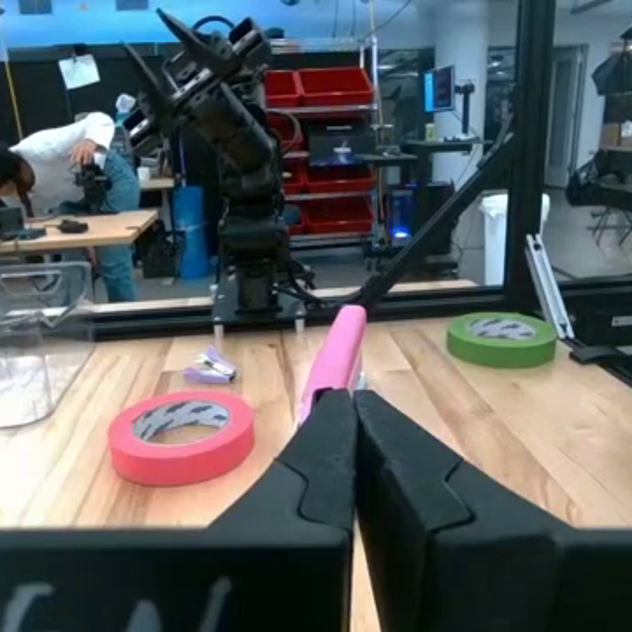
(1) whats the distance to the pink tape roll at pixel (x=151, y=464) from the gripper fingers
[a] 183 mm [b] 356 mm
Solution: b
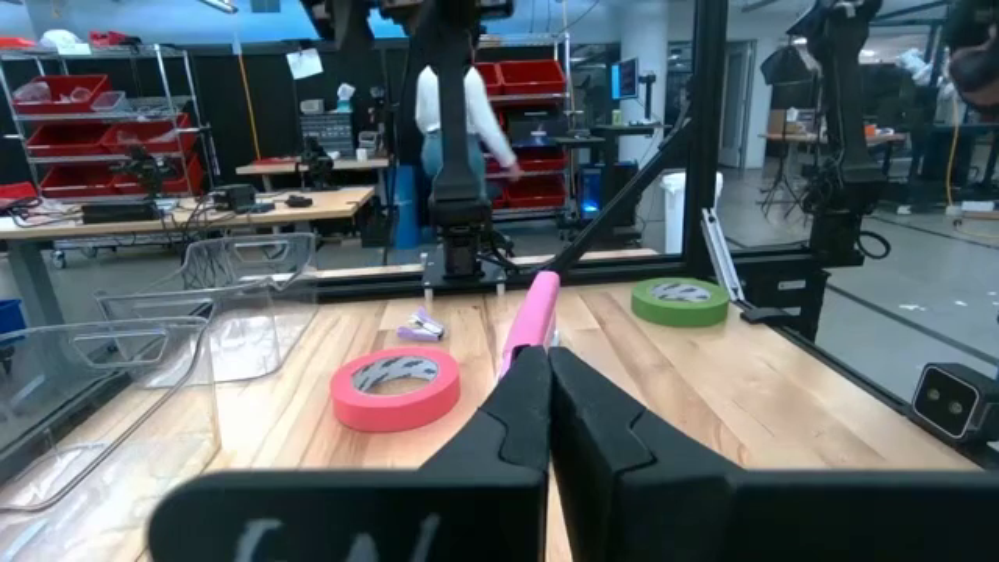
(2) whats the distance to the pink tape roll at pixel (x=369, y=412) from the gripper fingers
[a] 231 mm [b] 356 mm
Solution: b
